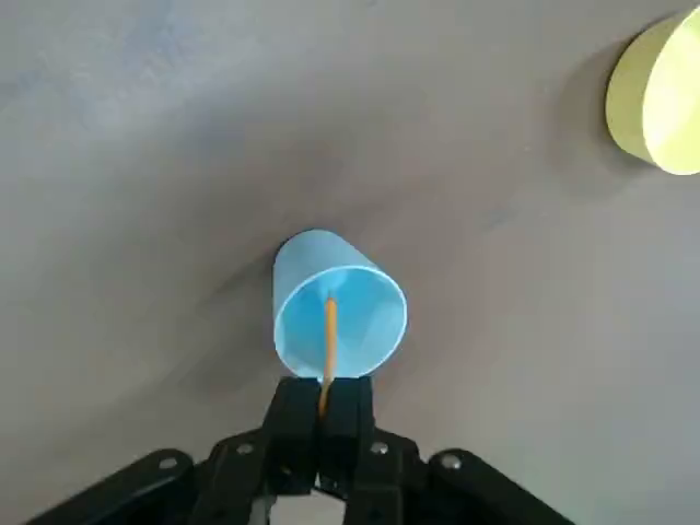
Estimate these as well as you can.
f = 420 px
Hey, which is nearer the camera, the surface at (x=429, y=329) or the surface at (x=304, y=147)?

The surface at (x=304, y=147).

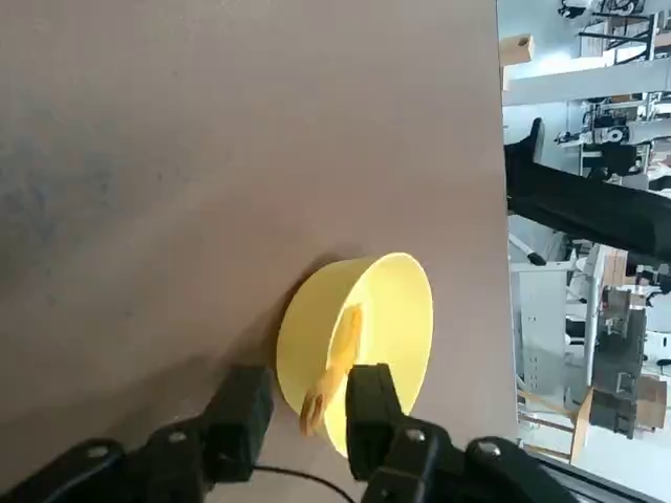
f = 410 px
Hey, which is nearer the camera, the yellow cup @ (x=403, y=324) or the cup brush @ (x=333, y=371)?

The cup brush.

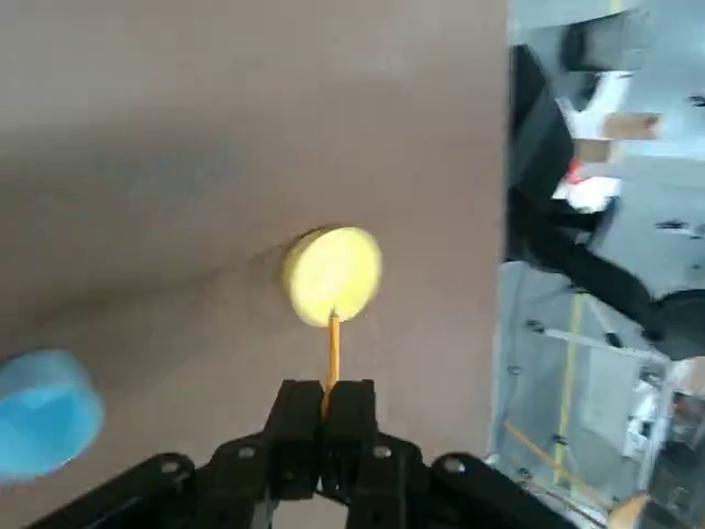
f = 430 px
Hey, which is nearer the camera, the brown table @ (x=198, y=342) or the yellow cup @ (x=333, y=273)?

The brown table.

